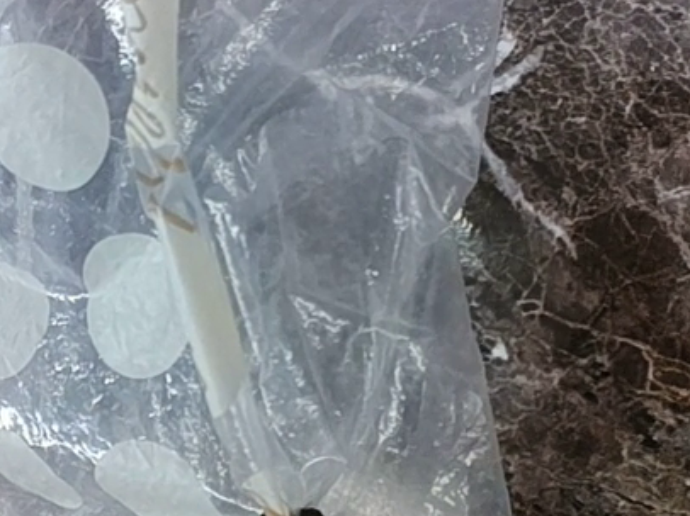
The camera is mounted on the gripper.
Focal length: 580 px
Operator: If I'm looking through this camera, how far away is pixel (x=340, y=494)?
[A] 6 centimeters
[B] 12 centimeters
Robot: B
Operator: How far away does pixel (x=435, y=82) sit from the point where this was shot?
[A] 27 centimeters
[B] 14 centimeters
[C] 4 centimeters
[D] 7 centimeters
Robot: B
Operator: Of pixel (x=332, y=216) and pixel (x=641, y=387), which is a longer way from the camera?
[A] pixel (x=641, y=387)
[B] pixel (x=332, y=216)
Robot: B
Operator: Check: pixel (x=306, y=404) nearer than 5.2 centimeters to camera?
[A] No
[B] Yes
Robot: A
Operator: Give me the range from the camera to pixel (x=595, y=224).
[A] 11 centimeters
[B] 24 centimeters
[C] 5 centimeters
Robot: A
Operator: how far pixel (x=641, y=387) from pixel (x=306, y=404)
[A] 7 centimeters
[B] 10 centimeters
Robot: A
